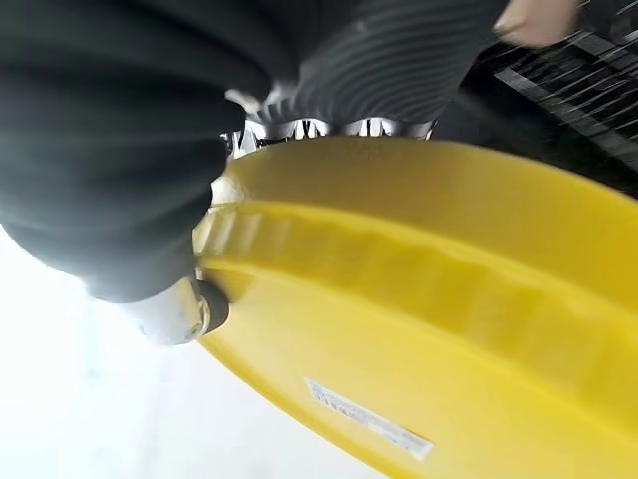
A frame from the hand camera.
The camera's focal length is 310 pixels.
1. Is the surface at column 296, row 168 less than 2 inches away from where the picture was taken?
A) Yes
B) No
B
2. If I'm looking through this camera, how far away is the surface at column 287, row 199?
A) 2 inches
B) 3 inches
B
3. Is the surface at column 546, row 169 nearer than 1 inch to the camera or not?
A) No
B) Yes
A
